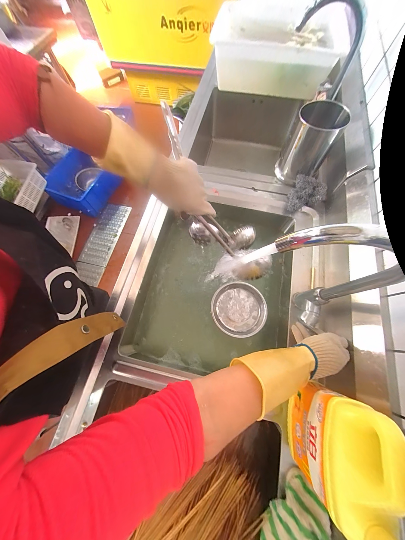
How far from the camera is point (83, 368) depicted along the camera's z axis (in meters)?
0.431

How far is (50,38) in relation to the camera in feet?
4.721

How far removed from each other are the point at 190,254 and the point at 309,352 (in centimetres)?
43.5

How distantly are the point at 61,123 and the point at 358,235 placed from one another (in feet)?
1.388

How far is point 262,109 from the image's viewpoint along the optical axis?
34.05 inches

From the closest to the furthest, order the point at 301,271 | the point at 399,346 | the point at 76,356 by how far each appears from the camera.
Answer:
1. the point at 399,346
2. the point at 76,356
3. the point at 301,271

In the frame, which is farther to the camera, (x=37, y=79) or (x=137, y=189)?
(x=137, y=189)

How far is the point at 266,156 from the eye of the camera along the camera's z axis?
39.36 inches

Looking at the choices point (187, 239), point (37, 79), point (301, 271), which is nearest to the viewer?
point (37, 79)

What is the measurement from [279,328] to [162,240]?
483 mm

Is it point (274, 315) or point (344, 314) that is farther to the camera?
point (274, 315)

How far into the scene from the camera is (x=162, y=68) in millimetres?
1665

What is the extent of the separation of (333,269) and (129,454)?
1.870 ft

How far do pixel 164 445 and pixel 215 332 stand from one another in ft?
1.188

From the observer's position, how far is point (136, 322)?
0.557 metres

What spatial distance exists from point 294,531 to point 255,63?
4.375 ft

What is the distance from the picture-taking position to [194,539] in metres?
0.331

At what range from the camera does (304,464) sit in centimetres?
29.4

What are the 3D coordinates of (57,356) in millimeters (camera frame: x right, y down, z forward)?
(-134, 80, 162)

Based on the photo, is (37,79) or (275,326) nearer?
(37,79)

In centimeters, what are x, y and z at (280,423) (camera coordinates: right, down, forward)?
(16.9, 33.1, 38.1)

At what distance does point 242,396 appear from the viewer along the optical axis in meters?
0.238

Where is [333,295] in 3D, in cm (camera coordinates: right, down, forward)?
(26.6, 5.2, 35.8)
